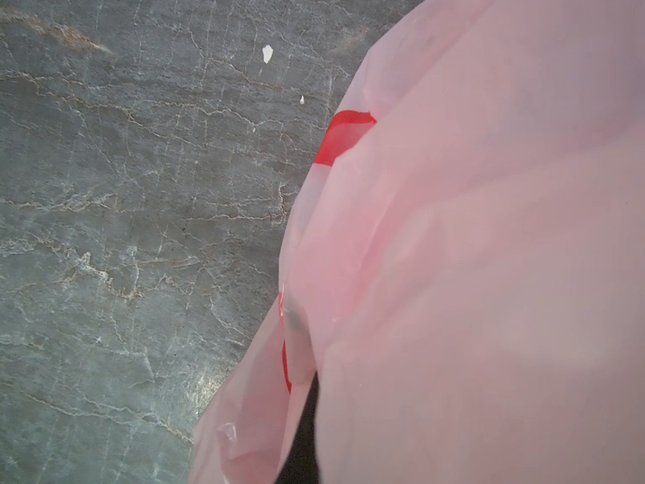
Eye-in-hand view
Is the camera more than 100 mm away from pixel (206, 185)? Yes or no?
yes

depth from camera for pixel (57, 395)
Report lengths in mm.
159

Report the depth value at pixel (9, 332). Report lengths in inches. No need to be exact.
6

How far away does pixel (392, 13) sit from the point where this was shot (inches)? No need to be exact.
6

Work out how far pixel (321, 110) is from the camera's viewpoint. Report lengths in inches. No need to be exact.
6

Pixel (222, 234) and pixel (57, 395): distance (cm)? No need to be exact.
11

